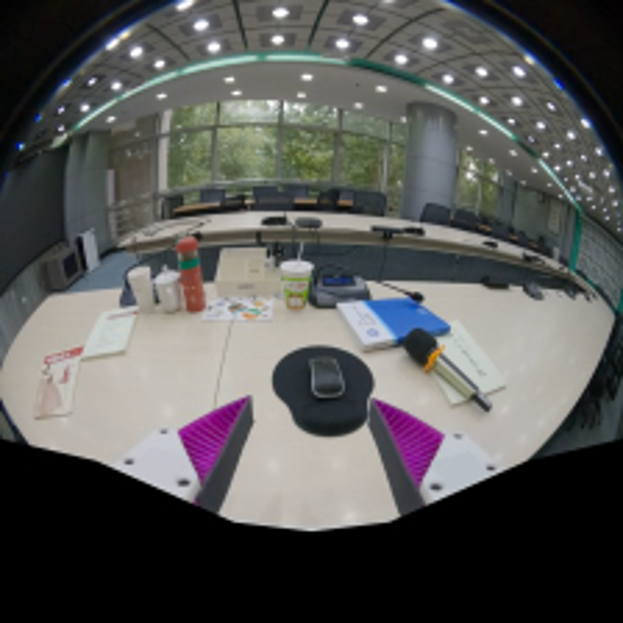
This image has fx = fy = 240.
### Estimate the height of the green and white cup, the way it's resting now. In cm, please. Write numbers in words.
Fourteen centimetres

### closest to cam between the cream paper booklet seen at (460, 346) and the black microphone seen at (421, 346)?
The black microphone

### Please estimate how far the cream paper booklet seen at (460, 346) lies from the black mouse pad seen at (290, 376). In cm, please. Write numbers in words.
Forty-seven centimetres

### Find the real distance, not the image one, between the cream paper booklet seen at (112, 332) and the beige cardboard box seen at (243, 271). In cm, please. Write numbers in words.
Forty-nine centimetres

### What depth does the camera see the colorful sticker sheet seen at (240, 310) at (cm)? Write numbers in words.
Seventy-one centimetres

